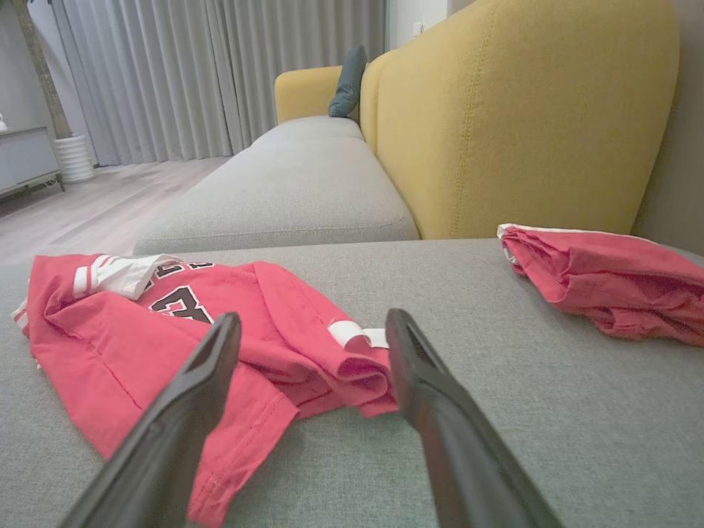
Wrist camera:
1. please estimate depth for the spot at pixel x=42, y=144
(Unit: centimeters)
Maybe 249.3 cm.
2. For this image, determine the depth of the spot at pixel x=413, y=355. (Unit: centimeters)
It's 9.1 cm away.
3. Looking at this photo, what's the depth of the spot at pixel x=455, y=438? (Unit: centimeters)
Around 6.9 cm.
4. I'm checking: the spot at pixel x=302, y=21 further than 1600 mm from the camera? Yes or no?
Yes
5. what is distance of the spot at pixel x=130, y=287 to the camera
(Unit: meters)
Depth: 0.306 m.
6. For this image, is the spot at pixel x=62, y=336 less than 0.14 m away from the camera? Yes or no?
No
